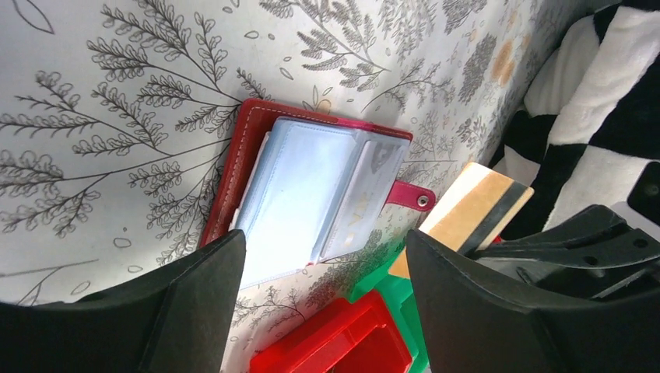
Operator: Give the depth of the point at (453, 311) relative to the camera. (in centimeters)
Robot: Along the camera's viewing axis, the point at (453, 311) is 9.4 cm out.
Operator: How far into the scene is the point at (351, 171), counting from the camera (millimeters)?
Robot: From the viewpoint of this photo, the point at (351, 171) is 203 mm away.
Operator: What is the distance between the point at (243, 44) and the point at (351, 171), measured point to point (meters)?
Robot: The point at (243, 44) and the point at (351, 171) sit about 0.101 m from each other.
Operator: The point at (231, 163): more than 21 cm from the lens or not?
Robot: no
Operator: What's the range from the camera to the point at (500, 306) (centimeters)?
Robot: The depth of the point at (500, 306) is 6.8 cm.
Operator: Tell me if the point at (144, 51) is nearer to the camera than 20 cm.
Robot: yes
